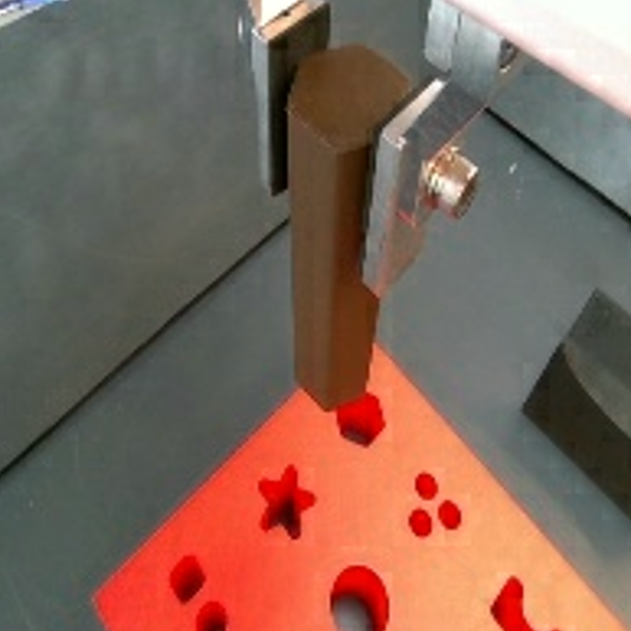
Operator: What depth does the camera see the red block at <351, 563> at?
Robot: approx. 31.8 centimetres
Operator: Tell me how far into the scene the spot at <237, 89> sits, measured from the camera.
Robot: approx. 46.7 centimetres
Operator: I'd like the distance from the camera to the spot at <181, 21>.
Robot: approx. 43.2 centimetres
